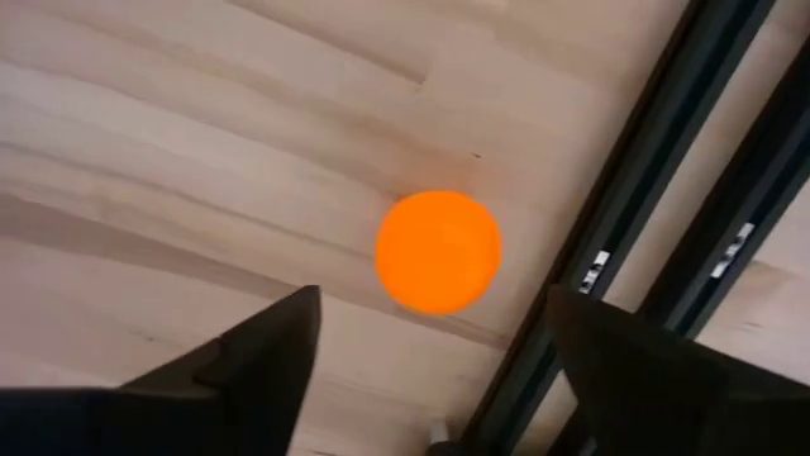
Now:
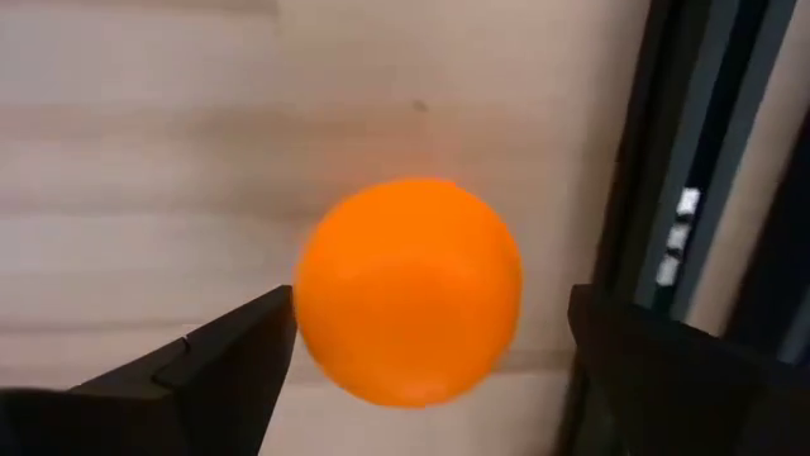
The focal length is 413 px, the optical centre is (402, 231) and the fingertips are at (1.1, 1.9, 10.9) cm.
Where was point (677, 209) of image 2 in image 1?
[594, 261]
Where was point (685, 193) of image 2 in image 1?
[600, 253]
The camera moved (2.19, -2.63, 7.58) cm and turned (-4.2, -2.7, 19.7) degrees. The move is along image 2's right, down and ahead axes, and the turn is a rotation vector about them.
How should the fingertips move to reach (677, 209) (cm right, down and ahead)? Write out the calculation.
In image 1: (594, 261)
Lens distortion: small
With the camera's turn undone = (594, 261) rotated by (4.2, 2.7, -19.7) degrees = (612, 160)
Shift in x = 612 - 677 = -65 px
Pixels from centre = 612 - 402 = 210 px
Depth = (focal length * move right - pixels from centre * move ahead) / shift = (413 * 2.19 - 210 * 7.58) / (-65) = (904.47 - 1591.8) / (-65) = -687.33 / (-65) = 10.6 cm
Right of the camera = (x - centre x) * depth / focal length = (677 - 402) * 10.6 / 413 = 7.1 cm
Down from the camera = (y - centre y) * depth / focal length = (209 - 231) * 10.6 / 413 = -0.6 cm
From the fingertips = (right, down, depth) - fingertips = (7.1, -0.6, 10.6) - (1.1, 1.9, 10.9) = (6.0, -2.5, -0.3) cm
Would the fingertips close on that exact spot? no
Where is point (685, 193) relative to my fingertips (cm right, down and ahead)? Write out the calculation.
In image 1: (600, 253)
Lens distortion: small
With the camera's turn undone = (600, 253) rotated by (4.2, 2.7, -19.7) degrees = (616, 150)
Shift in x = 616 - 685 = -69 px
Pixels from centre = 616 - 402 = 214 px
Depth = (focal length * move right - pixels from centre * move ahead) / shift = (413 * 2.19 - 214 * 7.58) / (-69) = (904.47 - 1622.12) / (-69) = -717.65 / (-69) = 10.4 cm
Right of the camera = (x - centre x) * depth / focal length = (685 - 402) * 10.4 / 413 = 7.1 cm
Down from the camera = (y - centre y) * depth / focal length = (193 - 231) * 10.4 / 413 = -1.0 cm
From the fingertips = (right, down, depth) - fingertips = (7.1, -1.0, 10.4) - (1.1, 1.9, 10.9) = (6.0, -2.9, -0.5) cm
Would the fingertips close on that exact spot? no
